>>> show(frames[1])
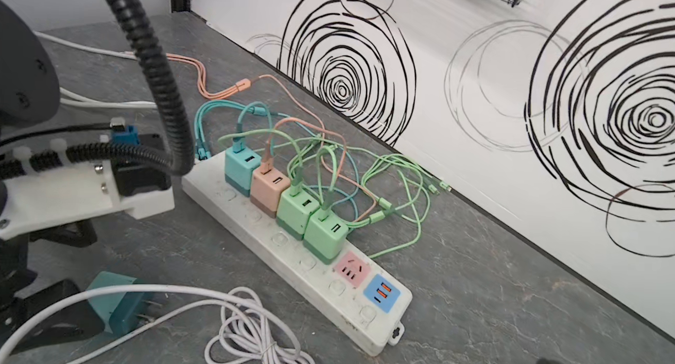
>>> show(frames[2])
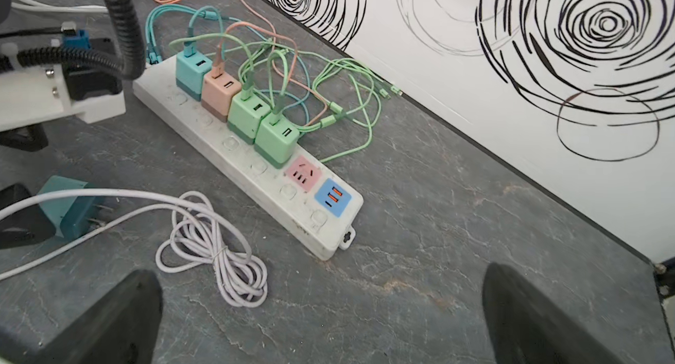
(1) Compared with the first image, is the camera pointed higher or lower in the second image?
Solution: lower
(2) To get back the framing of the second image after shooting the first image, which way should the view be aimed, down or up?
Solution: down
